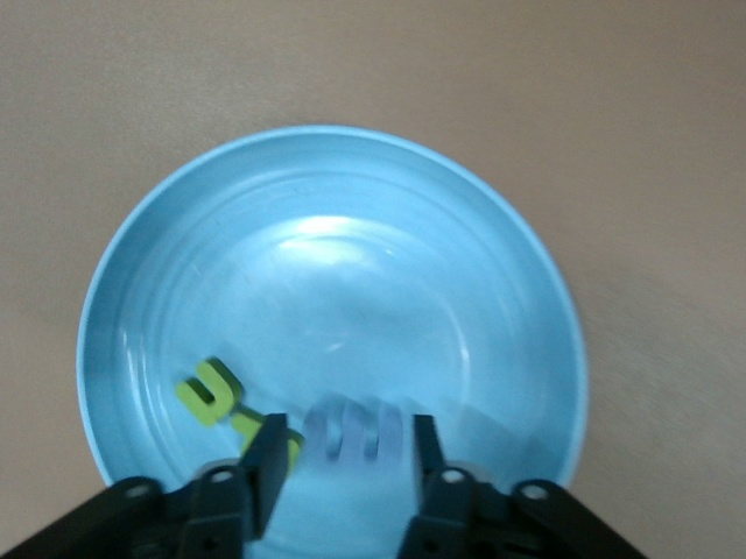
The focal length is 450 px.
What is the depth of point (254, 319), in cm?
19.8
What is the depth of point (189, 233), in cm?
19.0
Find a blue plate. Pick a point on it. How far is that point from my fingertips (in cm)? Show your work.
Where the fingertips would meet: pixel (348, 455), depth ~ 16.4 cm
Blue plate: pixel (338, 261), depth ~ 19.4 cm
Ahead = object depth - fingertip depth = 19.4 - 16.4 = 3.0 cm
Right of the fingertips ~ -0.6 cm
Down from the fingertips ~ -7.2 cm
Straight-line distance = sqrt(ahead**2 + right**2 + down**2) = sqrt(3.0**2 + (-0.6)**2 + (-7.2)**2) = 7.8 cm
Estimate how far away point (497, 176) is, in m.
0.191
